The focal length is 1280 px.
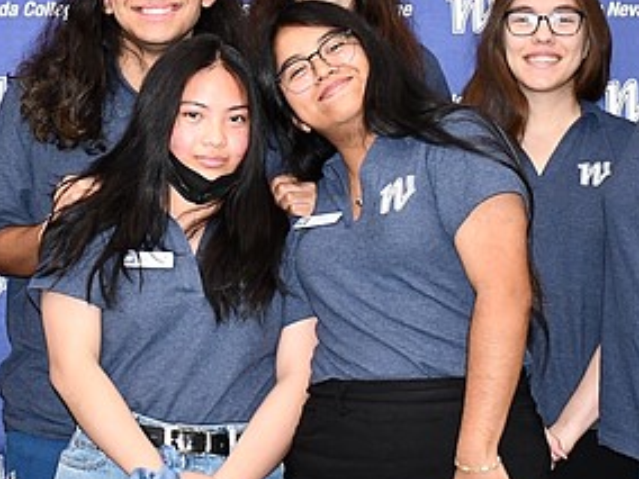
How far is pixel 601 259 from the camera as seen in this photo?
2564 mm

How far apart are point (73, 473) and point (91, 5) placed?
3.09 feet

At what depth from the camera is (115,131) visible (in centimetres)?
233

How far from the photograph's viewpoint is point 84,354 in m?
1.94

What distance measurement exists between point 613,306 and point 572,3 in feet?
2.14

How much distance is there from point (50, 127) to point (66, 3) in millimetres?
320

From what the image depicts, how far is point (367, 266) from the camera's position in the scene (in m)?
2.02

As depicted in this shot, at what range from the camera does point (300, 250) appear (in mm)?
2081

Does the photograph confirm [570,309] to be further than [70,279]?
Yes

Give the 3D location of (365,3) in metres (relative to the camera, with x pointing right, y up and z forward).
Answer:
(0.10, 0.51, 2.74)

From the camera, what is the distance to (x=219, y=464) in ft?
6.38

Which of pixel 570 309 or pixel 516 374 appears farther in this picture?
pixel 570 309

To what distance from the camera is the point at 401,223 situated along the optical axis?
2.01 meters

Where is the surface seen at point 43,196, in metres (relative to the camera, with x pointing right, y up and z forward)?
(-0.51, 0.08, 2.33)

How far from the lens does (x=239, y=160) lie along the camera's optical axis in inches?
79.6

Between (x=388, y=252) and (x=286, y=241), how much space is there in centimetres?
18

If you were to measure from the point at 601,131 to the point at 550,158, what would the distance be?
0.14 meters

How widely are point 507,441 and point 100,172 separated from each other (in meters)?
0.76

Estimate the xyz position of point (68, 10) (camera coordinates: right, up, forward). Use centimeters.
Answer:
(-49, 45, 247)

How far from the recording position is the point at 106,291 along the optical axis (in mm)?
1938

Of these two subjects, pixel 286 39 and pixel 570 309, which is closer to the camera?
pixel 286 39
